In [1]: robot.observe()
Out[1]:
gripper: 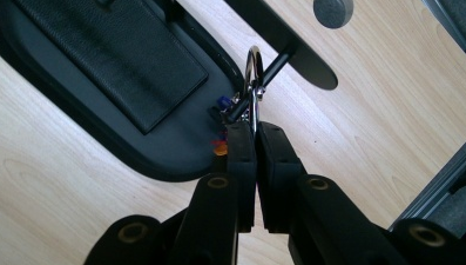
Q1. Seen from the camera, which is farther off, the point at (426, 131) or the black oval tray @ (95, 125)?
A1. point at (426, 131)

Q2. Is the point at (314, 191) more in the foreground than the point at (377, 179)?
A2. Yes.

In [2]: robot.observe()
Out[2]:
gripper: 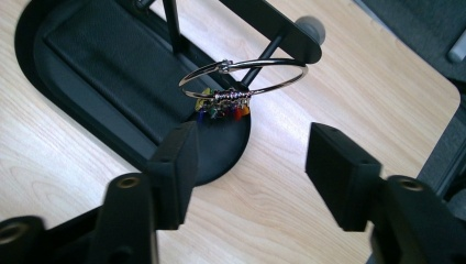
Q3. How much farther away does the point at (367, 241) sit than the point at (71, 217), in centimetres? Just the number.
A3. 4.6

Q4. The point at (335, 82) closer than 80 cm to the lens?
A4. Yes.

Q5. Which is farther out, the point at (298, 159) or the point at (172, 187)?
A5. point at (298, 159)

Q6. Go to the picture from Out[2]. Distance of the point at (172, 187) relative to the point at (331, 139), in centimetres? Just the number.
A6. 5.9

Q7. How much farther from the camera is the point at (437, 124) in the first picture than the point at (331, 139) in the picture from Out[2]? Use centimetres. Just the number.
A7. 24.1

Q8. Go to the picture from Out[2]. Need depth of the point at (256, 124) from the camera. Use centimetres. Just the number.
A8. 31.8

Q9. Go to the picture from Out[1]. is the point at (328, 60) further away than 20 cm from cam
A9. Yes.

